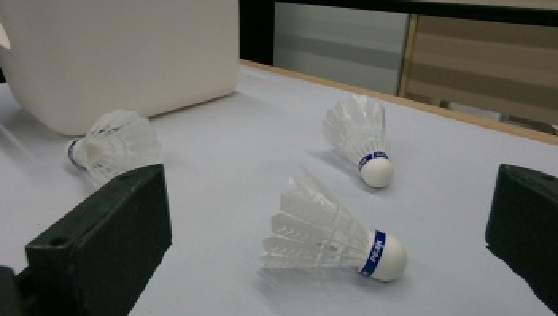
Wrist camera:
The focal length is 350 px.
[request] How far away does the surface at (310, 123) sit from the point where this was shot? Use a full sentence.
[reply] The surface at (310, 123) appears at a camera distance of 40.6 centimetres.
[request] How far away does the surface at (336, 154) sit from the point where this was shot? Use a full sentence.
[reply] The surface at (336, 154) appears at a camera distance of 33.5 centimetres.
[request] How far away does the surface at (88, 202) sit from the point where this was shot? Use a full sentence.
[reply] The surface at (88, 202) appears at a camera distance of 7.5 centimetres.
[request] How far away does the surface at (221, 2) sit from the point where this was shot? Use a full sentence.
[reply] The surface at (221, 2) appears at a camera distance of 41.5 centimetres.
[request] How far away does the surface at (420, 210) sit from the point where this was shot? Use a full sentence.
[reply] The surface at (420, 210) appears at a camera distance of 25.4 centimetres.
[request] How far away does the surface at (320, 167) sit from the point where this was shot? Use a full sentence.
[reply] The surface at (320, 167) appears at a camera distance of 31.2 centimetres.
